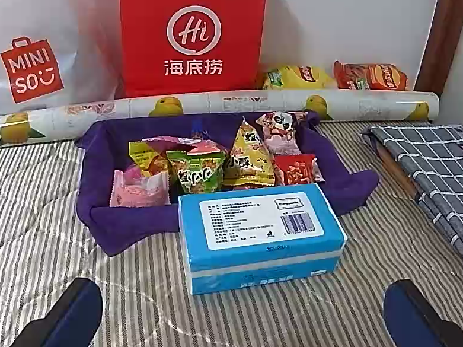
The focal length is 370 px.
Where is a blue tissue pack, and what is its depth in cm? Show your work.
Position in the image: (270, 234)
Endpoints: (183, 245), (340, 226)
Size in pixels = sqrt((340 - 183)^2 + (245 - 226)^2) = 158 px
Real size ≈ 15.7 cm
Distance = focal length * real size / size in pixels = 370 * 15.7 / 158 = 36.8 cm
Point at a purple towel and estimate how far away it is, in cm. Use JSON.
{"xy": [115, 228], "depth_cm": 37.8}
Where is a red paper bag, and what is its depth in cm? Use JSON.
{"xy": [191, 8], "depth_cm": 50.5}
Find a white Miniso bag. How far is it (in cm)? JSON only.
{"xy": [29, 41], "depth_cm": 44.2}
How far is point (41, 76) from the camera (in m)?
0.485
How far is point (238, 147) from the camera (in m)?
0.455
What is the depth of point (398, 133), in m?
0.570
